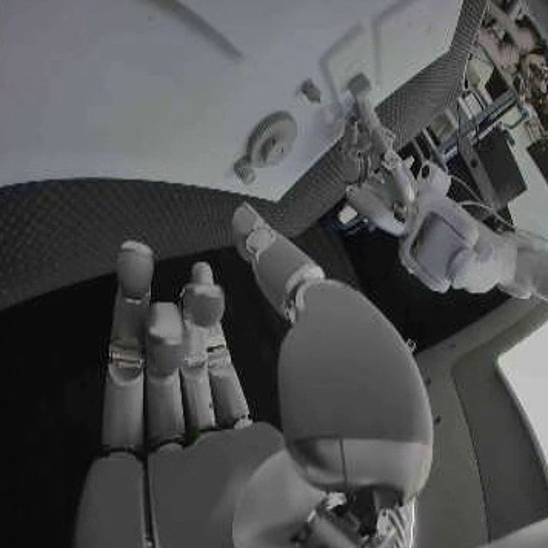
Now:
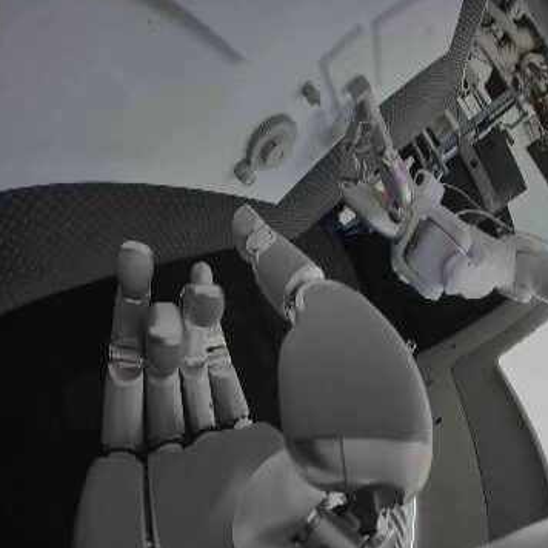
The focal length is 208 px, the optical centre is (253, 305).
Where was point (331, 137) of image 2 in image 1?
[331, 135]
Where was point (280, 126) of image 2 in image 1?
[280, 124]
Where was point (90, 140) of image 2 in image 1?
[90, 137]
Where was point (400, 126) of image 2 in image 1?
[401, 125]
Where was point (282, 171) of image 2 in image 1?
[282, 169]
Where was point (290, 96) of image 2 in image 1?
[290, 93]
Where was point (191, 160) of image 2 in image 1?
[191, 157]
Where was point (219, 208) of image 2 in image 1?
[219, 206]
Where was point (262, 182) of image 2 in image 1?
[262, 180]
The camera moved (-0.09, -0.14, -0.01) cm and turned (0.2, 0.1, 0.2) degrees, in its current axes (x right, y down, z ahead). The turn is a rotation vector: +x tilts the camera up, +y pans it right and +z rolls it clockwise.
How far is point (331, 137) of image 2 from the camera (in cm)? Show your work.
Same point in image 1: (331, 135)
Lens distortion: too large to triangulate
Depth ≈ 25.8 cm
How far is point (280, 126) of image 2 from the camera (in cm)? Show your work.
Same point in image 1: (280, 124)
Lens distortion: too large to triangulate
Depth ≈ 17.3 cm
